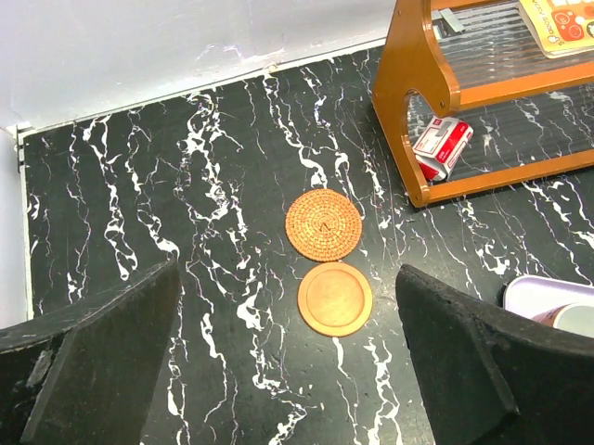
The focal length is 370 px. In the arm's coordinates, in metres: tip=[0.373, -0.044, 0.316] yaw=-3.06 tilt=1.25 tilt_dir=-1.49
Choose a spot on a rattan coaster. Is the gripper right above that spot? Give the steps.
Rattan coaster: at (322, 222)
Spot straight below the gripper: (288, 334)
Offset right in the picture ≈ 0.042 m
Offset up in the picture ≈ 0.139 m
Picture right, in the arm's axes = (cos(yaw), sin(yaw)) = (cos(-3.06), sin(-3.06)) = (-0.997, -0.082)
Picture up, in the arm's axes = (-sin(yaw), cos(yaw)) = (0.082, -0.997)
Move = offset right × picture right + offset up × picture up = 0.042 × (-0.997, -0.082) + 0.139 × (0.082, -0.997) = (-0.030, -0.142) m
Target = tip + move = (0.373, -0.044) + (-0.030, -0.142) = (0.343, -0.186) m
Distance to move = √((-0.030)² + (-0.142)²) = 0.145 m
Lined up (within 0.02 m)? 0.145 ≥ 0.02, so no
